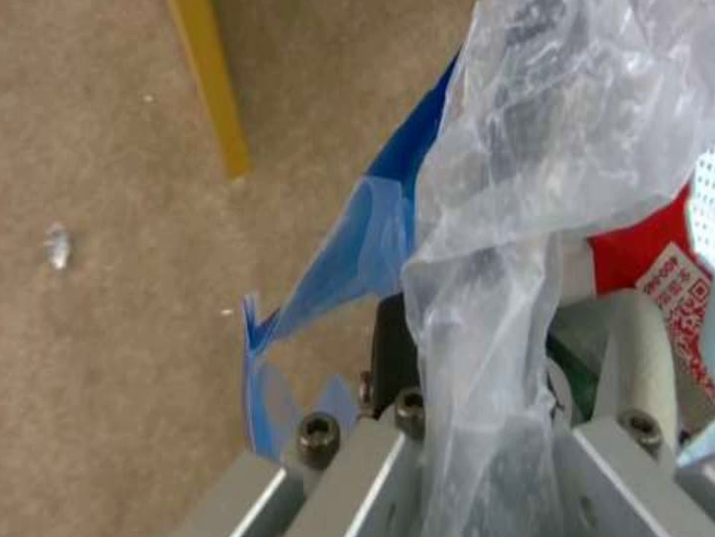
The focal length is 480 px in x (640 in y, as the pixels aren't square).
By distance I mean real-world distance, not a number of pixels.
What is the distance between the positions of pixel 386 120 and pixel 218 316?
0.26 m

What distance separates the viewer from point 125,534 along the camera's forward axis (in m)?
0.41

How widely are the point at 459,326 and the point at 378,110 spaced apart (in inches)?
19.69

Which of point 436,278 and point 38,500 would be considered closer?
point 436,278

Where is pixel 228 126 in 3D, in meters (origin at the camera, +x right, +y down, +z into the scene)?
(-0.123, -0.103, 0.481)

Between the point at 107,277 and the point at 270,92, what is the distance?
230 mm

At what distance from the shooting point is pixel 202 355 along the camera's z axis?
0.46 metres

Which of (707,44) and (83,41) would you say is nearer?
(707,44)

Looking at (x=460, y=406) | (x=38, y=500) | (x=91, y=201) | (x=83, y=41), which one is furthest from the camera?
(x=83, y=41)

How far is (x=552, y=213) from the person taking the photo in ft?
0.32

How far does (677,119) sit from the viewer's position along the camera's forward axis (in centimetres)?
9.6

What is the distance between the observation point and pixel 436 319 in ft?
0.33

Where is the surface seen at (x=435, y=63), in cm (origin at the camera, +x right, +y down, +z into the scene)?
(9.9, -19.3, 60.4)

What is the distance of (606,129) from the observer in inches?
3.81

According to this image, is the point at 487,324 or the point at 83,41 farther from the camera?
the point at 83,41

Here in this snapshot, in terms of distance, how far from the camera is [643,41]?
97mm

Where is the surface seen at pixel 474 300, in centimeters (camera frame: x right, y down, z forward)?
(2.4, 0.5, 9.7)

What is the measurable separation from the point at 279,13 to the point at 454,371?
1.967ft

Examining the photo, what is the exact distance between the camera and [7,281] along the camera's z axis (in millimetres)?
489

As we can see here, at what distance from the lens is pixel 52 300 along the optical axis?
1.579 ft

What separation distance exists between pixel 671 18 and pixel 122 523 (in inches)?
18.03

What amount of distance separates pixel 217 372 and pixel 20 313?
0.19 meters

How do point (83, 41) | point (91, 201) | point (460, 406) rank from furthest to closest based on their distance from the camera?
point (83, 41), point (91, 201), point (460, 406)
